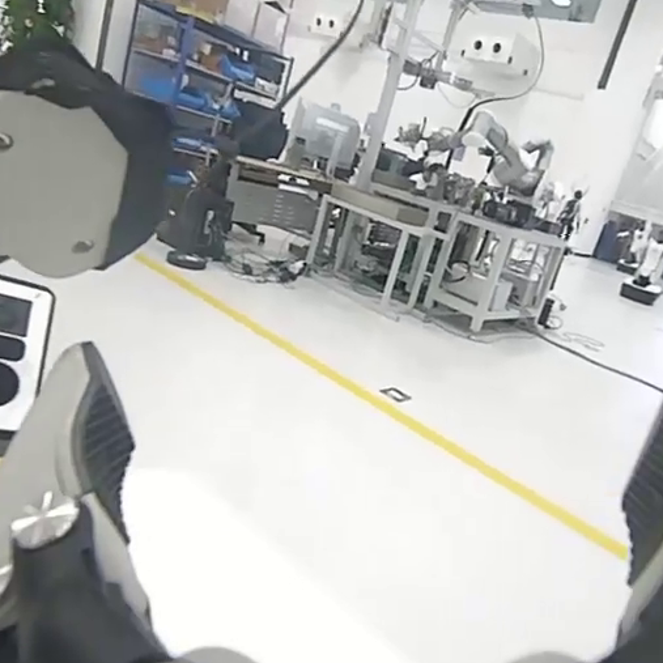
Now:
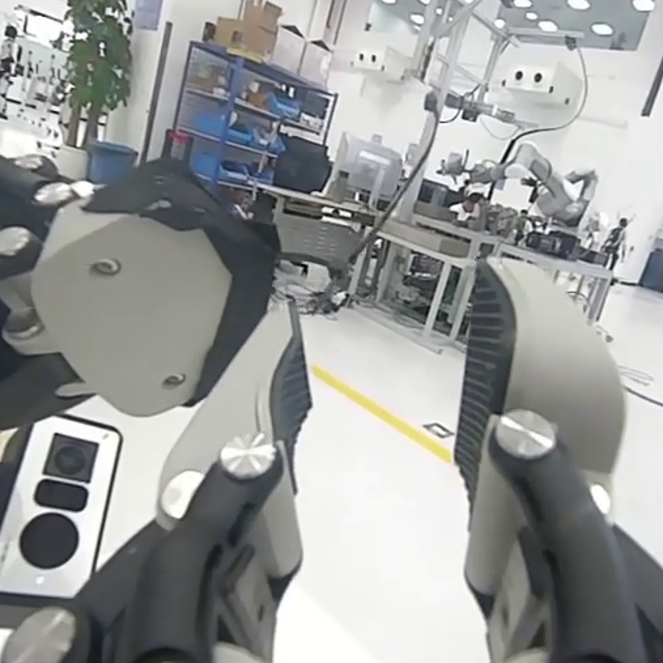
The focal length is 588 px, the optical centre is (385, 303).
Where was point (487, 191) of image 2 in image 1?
[445, 160]
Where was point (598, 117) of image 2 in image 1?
[554, 88]
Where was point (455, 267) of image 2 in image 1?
[413, 236]
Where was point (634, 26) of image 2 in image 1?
out of view
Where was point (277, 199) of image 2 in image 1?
[232, 166]
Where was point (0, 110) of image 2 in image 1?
out of view
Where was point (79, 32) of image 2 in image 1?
out of view
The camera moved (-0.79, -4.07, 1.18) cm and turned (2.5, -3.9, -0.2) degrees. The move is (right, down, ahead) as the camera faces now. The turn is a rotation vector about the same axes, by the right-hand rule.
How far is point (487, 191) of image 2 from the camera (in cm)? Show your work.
Same point in image 1: (445, 160)
Lens distortion: small
Corrected for the turn = (445, 160) rotated by (-2.5, 3.9, 0.2) degrees = (485, 186)
Shift in y = 186 - 191 = -5 px, too small to triangulate
Depth ≈ 403.5 cm
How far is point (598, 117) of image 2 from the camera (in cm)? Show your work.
Same point in image 1: (554, 88)
Lens distortion: small
Corrected for the turn = (554, 88) rotated by (-2.5, 3.9, 0.2) degrees = (596, 113)
Shift in y = 113 - 117 = -4 px, too small to triangulate
Depth ≈ 644.1 cm
